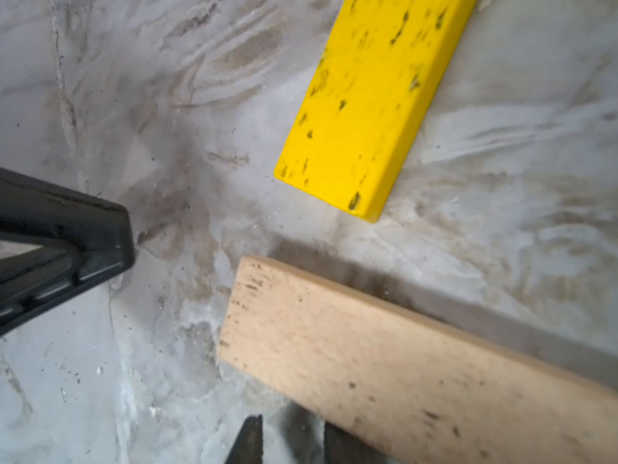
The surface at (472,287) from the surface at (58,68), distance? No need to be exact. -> 21 centimeters
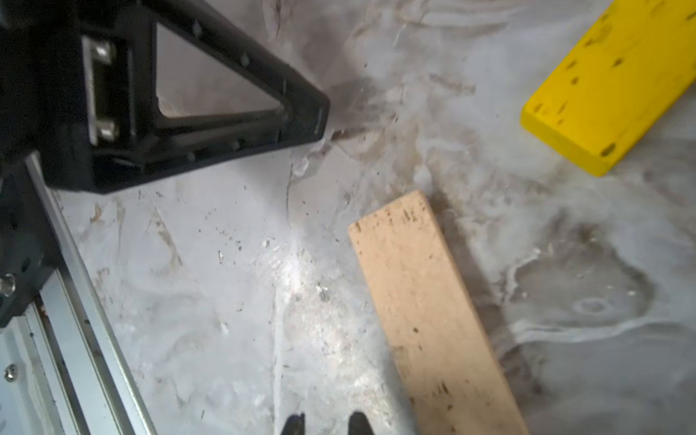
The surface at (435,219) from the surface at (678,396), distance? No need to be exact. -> 8 centimeters
